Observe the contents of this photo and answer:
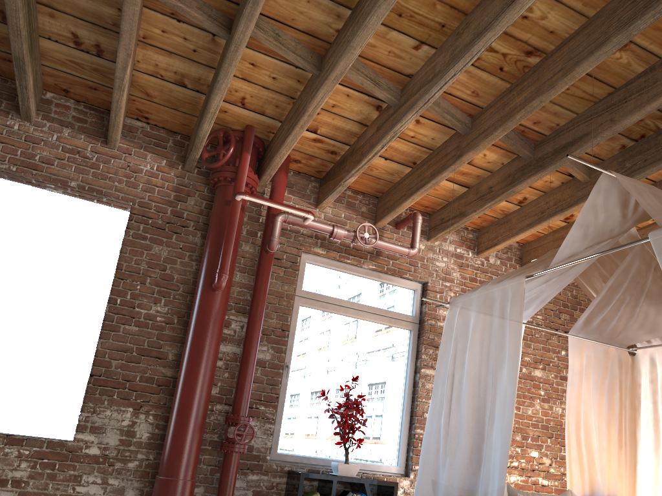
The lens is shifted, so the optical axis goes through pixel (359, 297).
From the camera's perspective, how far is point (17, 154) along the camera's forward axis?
4.14 metres

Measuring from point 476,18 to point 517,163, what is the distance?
1565mm

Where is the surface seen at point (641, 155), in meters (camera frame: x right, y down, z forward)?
(2.05, -1.03, 4.15)

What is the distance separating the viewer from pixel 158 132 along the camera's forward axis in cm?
461

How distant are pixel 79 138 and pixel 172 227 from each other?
949 millimetres

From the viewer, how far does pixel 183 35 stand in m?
3.60

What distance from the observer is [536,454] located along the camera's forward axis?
221 inches

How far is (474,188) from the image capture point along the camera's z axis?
4997mm

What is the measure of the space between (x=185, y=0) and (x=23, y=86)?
140cm

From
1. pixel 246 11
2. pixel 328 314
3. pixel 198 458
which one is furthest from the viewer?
pixel 328 314

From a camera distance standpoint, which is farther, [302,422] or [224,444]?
[302,422]

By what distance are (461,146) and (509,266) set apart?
83.1 inches

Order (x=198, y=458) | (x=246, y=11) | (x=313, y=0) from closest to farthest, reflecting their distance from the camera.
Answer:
(x=246, y=11)
(x=313, y=0)
(x=198, y=458)

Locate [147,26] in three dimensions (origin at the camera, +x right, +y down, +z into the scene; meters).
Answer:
(-1.33, -1.69, 3.56)

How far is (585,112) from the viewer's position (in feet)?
12.8

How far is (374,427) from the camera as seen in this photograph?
504 cm

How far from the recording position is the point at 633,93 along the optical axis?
11.7 ft

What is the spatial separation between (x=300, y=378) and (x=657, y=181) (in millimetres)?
3370

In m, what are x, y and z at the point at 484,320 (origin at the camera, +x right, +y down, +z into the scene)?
(0.76, 0.14, 3.48)

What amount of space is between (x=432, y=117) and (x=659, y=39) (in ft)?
4.90

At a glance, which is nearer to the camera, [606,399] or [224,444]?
[224,444]

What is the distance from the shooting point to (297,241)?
4959 mm

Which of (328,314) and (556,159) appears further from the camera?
(328,314)
